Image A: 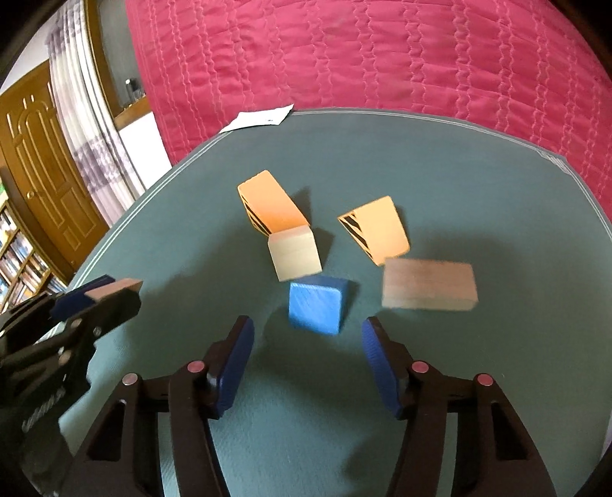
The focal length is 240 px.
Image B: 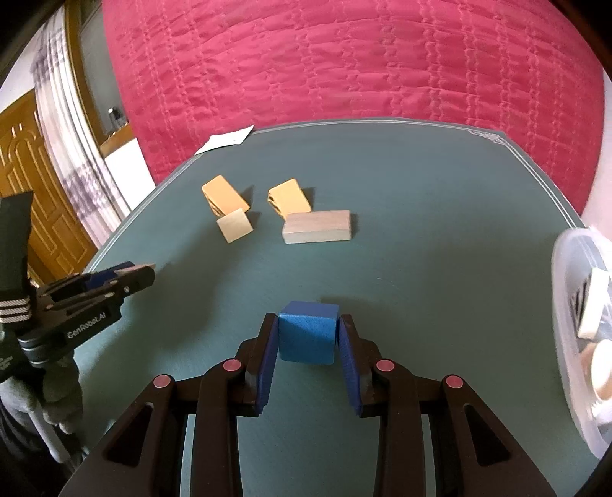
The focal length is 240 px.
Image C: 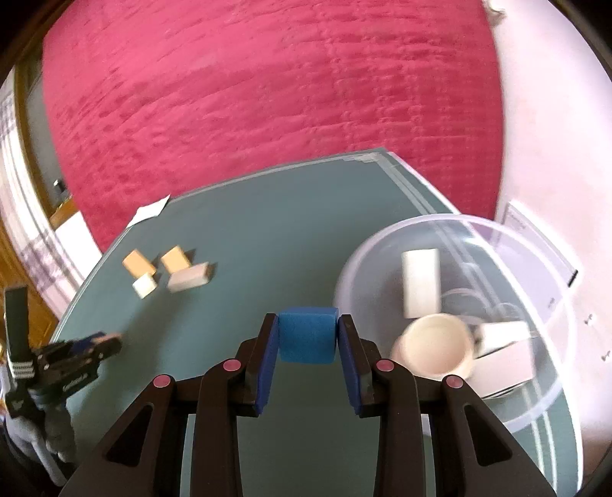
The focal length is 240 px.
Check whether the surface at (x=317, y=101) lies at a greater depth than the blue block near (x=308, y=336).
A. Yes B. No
A.
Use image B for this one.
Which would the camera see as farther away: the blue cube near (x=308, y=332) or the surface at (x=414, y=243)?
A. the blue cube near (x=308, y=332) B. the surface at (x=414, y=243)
B.
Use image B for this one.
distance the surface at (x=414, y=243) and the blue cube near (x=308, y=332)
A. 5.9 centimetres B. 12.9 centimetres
B.
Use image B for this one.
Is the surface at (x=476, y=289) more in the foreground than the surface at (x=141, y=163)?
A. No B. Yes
B.
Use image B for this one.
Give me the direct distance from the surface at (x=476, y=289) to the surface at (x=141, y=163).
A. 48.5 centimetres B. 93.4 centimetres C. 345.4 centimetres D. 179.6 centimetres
D.
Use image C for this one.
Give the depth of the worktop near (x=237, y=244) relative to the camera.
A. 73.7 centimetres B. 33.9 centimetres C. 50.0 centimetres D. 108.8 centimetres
B.
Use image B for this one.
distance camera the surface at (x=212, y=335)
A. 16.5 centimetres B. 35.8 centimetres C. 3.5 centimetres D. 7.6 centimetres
A.
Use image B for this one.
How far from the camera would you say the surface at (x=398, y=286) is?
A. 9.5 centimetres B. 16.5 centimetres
B.
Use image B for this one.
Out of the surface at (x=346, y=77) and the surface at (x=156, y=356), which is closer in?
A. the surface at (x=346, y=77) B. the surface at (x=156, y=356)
B.
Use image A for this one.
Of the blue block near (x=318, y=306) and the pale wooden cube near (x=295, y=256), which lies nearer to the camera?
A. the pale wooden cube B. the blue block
B.
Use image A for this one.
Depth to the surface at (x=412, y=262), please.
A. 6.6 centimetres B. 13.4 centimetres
B.
